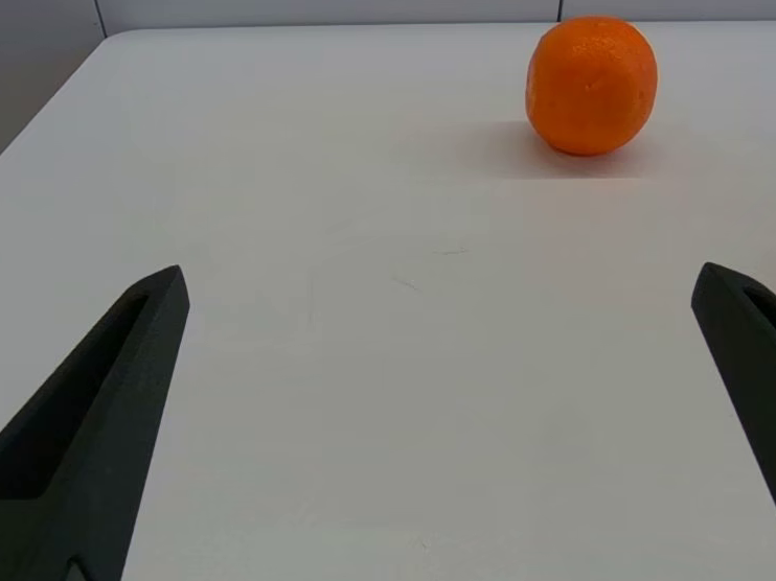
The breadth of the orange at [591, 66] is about 7.0 cm.
